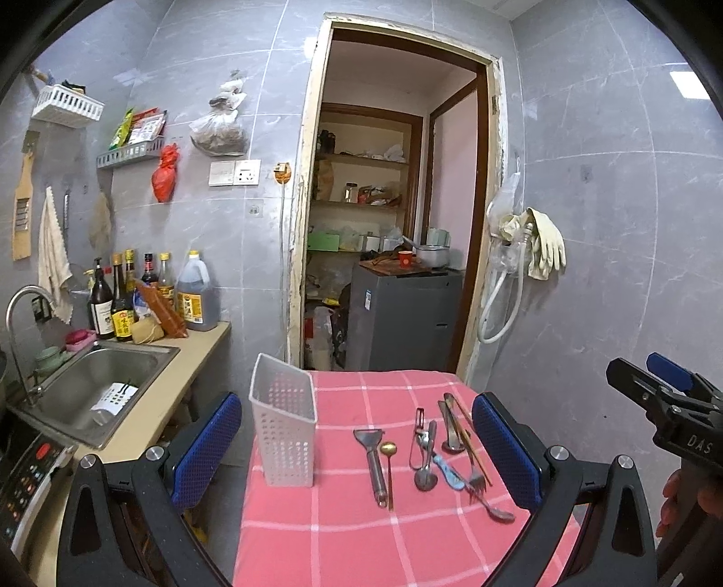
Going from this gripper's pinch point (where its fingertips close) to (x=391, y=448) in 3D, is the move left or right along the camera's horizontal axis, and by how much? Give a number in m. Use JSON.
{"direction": "right", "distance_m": 0.057}

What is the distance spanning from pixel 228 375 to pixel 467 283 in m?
1.03

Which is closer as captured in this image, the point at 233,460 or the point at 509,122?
the point at 509,122

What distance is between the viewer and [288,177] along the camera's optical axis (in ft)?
2.54

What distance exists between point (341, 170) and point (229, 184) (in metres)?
1.51

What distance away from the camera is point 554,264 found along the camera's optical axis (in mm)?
723

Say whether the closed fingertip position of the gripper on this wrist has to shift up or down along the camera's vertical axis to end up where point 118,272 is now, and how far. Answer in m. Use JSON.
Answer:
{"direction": "up", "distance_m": 0.160}

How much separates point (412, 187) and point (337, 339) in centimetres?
130.3

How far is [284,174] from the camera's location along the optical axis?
763mm

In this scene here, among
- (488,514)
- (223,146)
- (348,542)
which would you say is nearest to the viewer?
(348,542)

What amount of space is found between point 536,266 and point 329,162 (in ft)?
5.83

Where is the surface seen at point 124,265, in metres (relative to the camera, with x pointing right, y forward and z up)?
(-0.815, 0.715, 0.174)

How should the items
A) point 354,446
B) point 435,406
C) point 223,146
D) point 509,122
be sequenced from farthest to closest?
point 509,122, point 223,146, point 435,406, point 354,446

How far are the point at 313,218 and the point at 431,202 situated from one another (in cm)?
91.6

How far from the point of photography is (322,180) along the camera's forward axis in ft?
6.42

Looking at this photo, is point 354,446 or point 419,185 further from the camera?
point 419,185

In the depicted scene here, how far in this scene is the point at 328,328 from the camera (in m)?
1.88

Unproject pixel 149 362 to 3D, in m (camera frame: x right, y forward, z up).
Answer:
(-0.572, 0.606, -0.131)

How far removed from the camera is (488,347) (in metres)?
1.07

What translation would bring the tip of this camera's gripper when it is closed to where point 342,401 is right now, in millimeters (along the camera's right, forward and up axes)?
(-30, 415, -140)

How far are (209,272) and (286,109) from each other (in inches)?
23.67

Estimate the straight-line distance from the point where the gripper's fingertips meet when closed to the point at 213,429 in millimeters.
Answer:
70

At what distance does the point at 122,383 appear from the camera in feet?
1.88

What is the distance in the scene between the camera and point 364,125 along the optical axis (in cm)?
190.2

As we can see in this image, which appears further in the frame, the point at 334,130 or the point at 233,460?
the point at 334,130

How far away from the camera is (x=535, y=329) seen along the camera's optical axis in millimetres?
862

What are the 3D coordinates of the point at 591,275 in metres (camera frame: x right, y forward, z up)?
(0.699, 0.607, 0.116)
